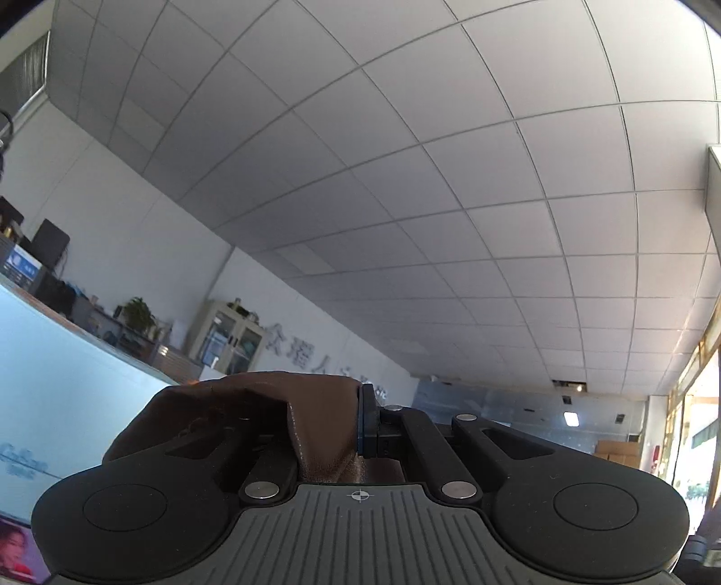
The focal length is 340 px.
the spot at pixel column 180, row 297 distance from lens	355.2 centimeters
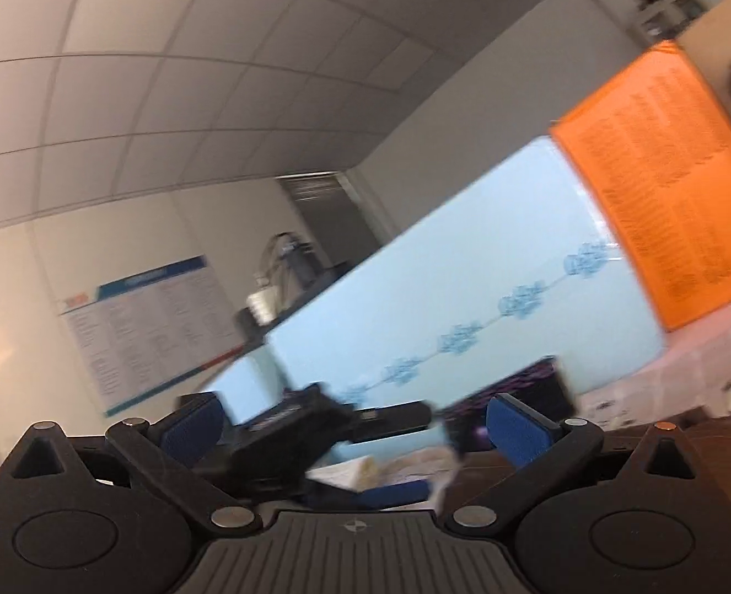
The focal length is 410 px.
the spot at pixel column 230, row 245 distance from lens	308.9 centimeters
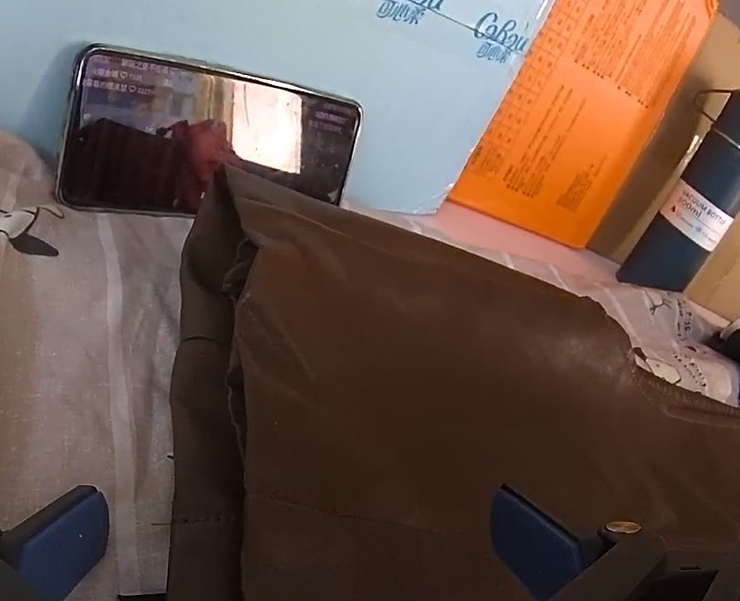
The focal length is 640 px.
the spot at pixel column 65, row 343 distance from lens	18.2 centimeters
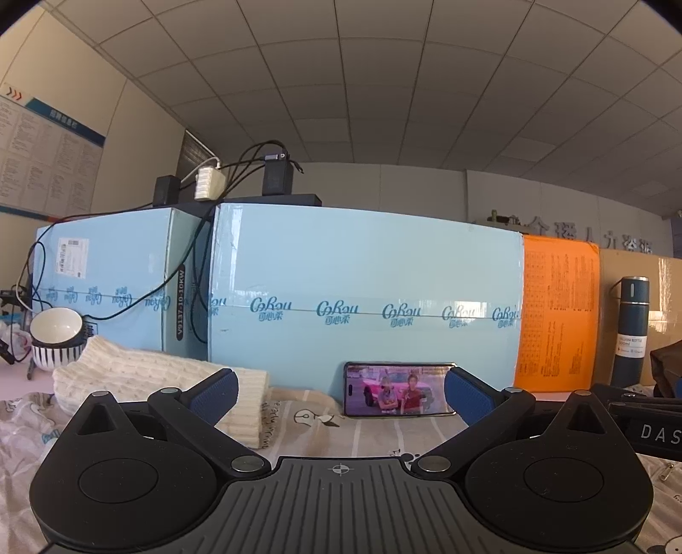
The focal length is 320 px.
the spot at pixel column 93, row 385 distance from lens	24.0 centimeters
